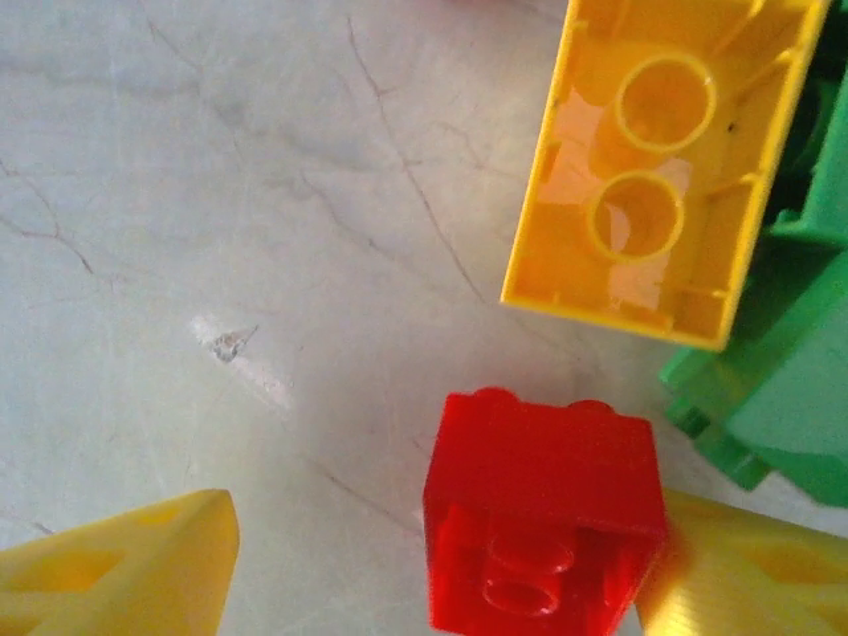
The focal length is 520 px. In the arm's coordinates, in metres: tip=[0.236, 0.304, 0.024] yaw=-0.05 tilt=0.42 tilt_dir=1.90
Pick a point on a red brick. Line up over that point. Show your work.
Red brick: pixel (543, 517)
Going straight down, the gripper lands at: (426, 516)
Gap right in the image ≈ 0.019 m
Gap up in the image ≈ 0.012 m
Image right, in the arm's axes = (cos(yaw), sin(yaw)) = (cos(-0.05), sin(-0.05)) = (0.999, -0.050)
Image up, in the arm's axes = (-sin(yaw), cos(yaw)) = (0.050, 0.999)
Move = gap right × image right + gap up × image up = 0.019 × (0.999, -0.050) + 0.012 × (0.050, 0.999) = (0.020, 0.011) m
Goal = tip + move = (0.236, 0.304) + (0.020, 0.011) = (0.256, 0.315) m
Length of the move = √(0.020² + 0.011²) = 0.023 m
Lined up to begin with (within 0.02 m)? 0.023 ≥ 0.02, so no
